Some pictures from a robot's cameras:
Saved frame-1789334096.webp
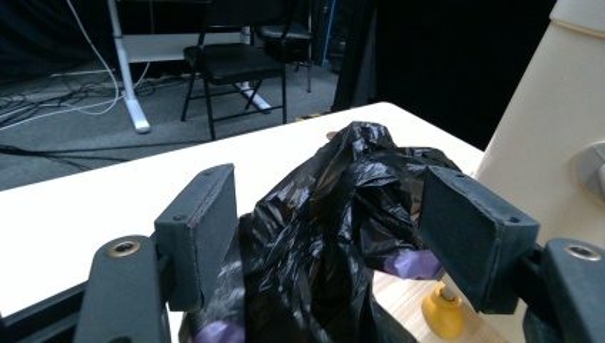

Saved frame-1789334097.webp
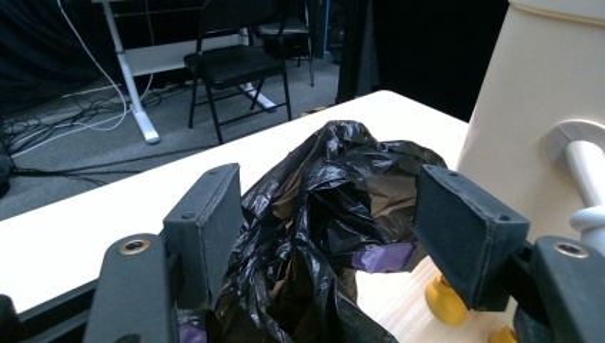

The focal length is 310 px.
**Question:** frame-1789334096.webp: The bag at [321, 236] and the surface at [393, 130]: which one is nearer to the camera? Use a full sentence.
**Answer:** Comparing the bag at [321, 236] and the surface at [393, 130], the smaller distance from the camera belongs to the bag at [321, 236].

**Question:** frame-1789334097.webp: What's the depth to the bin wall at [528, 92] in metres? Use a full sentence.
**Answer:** The range from the camera to the bin wall at [528, 92] is 0.161m.

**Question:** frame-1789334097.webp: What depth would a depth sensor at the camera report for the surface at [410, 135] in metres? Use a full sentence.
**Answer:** Along the camera's viewing axis, the surface at [410, 135] is 0.602m out.

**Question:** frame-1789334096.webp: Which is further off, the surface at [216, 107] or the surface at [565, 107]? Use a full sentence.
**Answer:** In terms of distance to the camera, between the surface at [216, 107] and the surface at [565, 107] the larger belongs to the surface at [216, 107].

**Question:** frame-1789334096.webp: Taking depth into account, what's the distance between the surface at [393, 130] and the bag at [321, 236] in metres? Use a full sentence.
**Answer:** The Euclidean distance from the surface at [393, 130] to the bag at [321, 236] measures 0.571m.

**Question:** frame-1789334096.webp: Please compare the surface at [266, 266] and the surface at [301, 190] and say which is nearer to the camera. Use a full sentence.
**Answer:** For the surface at [266, 266] versus the surface at [301, 190], closer to the camera is the surface at [266, 266].

